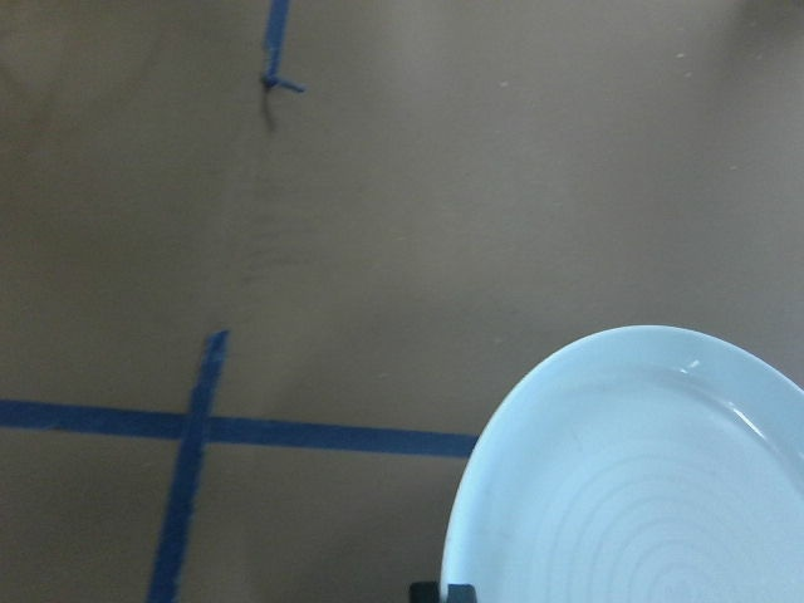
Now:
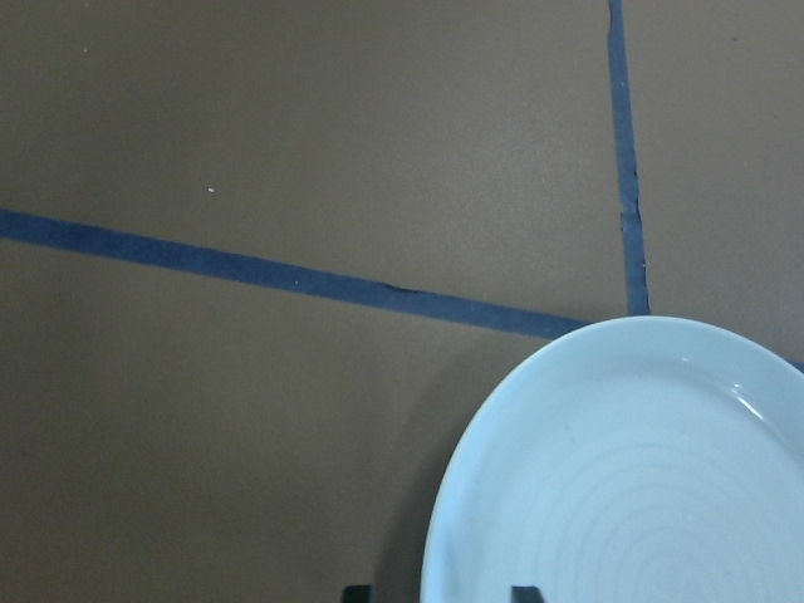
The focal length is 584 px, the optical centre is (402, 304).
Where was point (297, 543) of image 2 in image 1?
out of view
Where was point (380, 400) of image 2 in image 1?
out of view
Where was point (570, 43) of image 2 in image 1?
out of view
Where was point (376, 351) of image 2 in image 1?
out of view
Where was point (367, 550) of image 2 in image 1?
out of view
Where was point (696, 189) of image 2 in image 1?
out of view
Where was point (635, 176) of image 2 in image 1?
out of view
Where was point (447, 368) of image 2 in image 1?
out of view
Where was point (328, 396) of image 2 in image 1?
out of view
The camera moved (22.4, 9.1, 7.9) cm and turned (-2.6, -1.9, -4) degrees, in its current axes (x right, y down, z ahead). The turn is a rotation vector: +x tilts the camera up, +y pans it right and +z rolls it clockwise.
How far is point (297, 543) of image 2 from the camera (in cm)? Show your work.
In image 1: out of view, so can't triangulate
Depth ≈ 17.1 cm
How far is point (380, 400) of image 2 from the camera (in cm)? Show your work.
In image 1: out of view, so can't triangulate
Depth ≈ 19.2 cm
